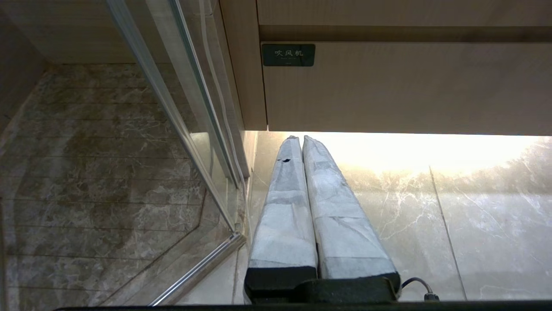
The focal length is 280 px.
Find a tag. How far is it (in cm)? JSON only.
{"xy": [288, 55], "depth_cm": 51.0}
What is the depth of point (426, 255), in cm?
74.3
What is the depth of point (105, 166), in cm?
82.9
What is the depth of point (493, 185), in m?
0.86
